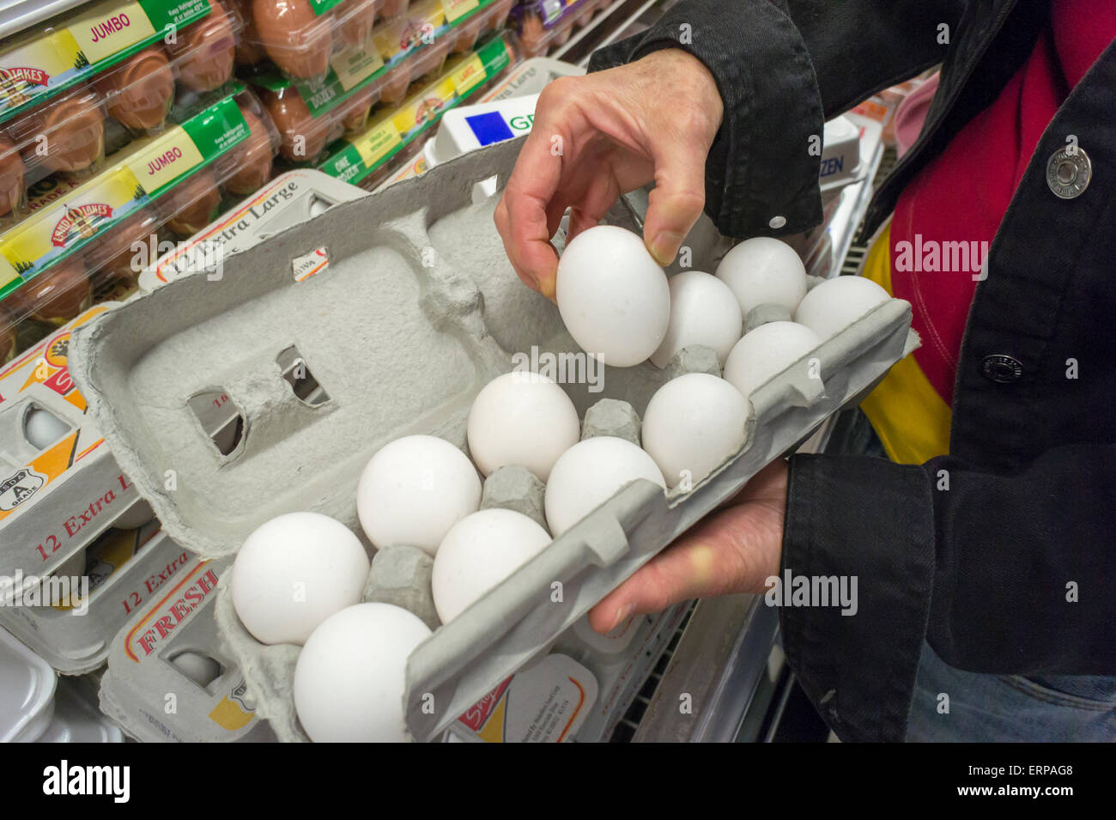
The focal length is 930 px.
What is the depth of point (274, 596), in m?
0.35
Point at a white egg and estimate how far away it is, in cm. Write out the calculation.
Position in the image: (613, 295)
Edge pixels: (590, 229), (636, 364)
Span in pixels = sqrt((636 - 590)^2 + (364 - 229)^2) = 143 px
Physical span: about 6.1 cm
Depth = focal length * physical span / span in pixels = 930 * 6.1 / 143 = 39.7 cm
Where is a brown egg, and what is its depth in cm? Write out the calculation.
Position in the image: (251, 157)
Edge pixels: (244, 196), (257, 118)
Span in pixels = sqrt((257 - 244)^2 + (196 - 118)^2) = 79 px
Physical span: about 4.8 cm
Depth = focal length * physical span / span in pixels = 930 * 4.8 / 79 = 56.5 cm
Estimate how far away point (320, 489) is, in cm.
39.7
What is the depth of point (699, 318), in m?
0.43
